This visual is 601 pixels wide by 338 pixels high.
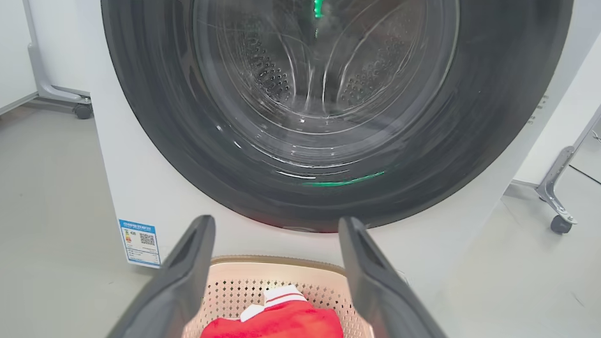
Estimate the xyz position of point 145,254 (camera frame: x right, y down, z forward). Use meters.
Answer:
(-0.266, 0.146, 0.512)

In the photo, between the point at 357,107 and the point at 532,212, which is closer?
the point at 357,107

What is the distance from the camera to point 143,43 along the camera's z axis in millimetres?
317

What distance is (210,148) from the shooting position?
375 millimetres

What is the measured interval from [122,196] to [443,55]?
45.7cm

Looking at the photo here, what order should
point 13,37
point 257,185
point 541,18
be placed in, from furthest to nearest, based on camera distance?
point 13,37
point 257,185
point 541,18

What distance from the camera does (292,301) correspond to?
0.403 metres

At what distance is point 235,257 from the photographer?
1.464 feet

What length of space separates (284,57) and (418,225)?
28.9 cm

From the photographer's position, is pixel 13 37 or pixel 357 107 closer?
pixel 357 107

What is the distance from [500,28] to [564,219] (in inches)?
37.60

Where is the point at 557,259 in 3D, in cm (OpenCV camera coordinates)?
(73.8, 25.8, 88.8)

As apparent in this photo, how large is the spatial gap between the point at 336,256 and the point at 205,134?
26.9 cm

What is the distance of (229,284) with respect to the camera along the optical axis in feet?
1.432

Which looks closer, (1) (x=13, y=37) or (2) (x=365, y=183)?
(2) (x=365, y=183)

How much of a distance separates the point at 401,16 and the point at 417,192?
18.8 cm

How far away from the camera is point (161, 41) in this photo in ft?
1.065

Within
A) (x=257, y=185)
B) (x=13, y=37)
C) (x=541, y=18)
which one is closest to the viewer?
(x=541, y=18)

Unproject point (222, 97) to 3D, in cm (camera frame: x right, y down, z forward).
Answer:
(-9.2, -8.5, 37.4)

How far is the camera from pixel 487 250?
33.89 inches

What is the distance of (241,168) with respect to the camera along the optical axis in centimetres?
38.4

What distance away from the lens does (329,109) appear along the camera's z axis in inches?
15.41

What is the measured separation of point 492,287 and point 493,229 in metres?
0.252
